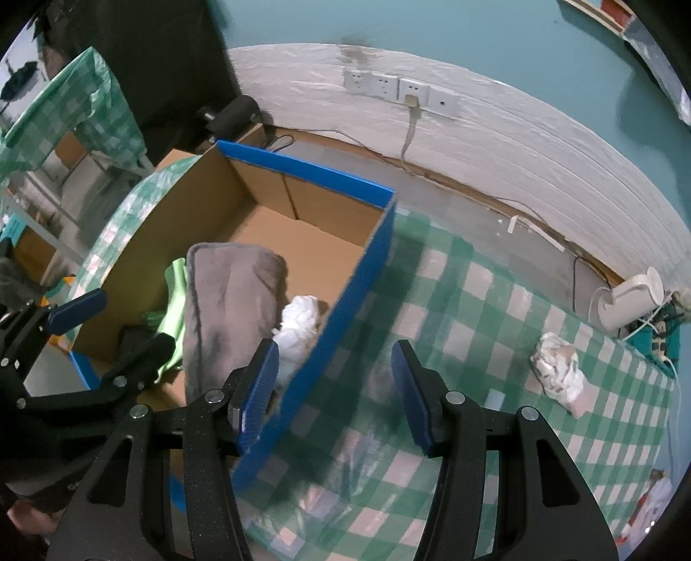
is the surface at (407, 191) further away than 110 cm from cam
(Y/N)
N

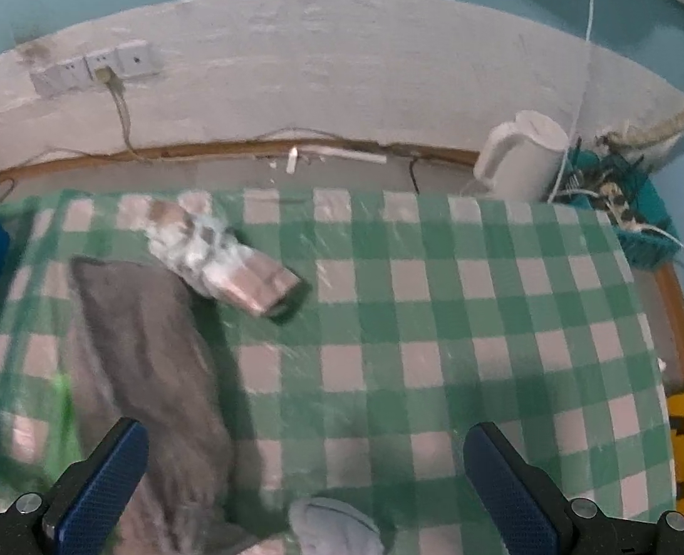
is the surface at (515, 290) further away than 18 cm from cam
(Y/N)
Y

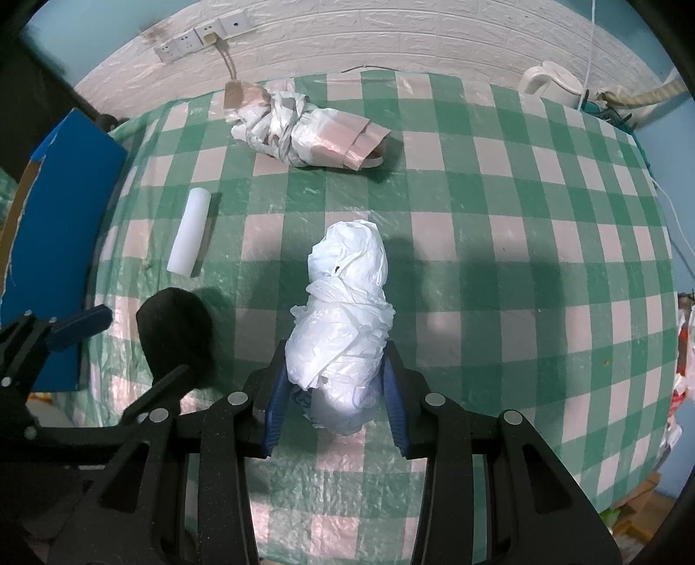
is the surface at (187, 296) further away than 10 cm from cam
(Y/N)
Y

